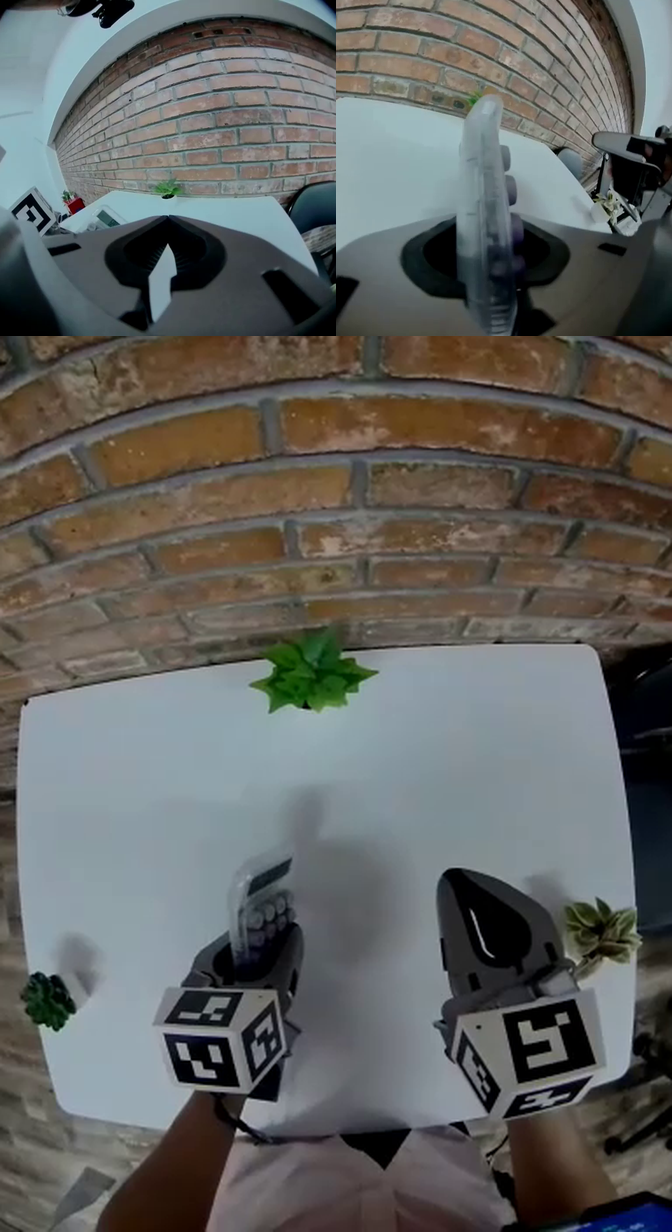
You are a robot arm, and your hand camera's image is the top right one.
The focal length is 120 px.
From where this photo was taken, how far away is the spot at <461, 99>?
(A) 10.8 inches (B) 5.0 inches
(A)
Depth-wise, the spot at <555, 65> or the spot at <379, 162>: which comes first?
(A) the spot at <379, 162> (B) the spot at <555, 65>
(A)
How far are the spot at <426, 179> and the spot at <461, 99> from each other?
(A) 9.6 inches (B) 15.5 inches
(A)
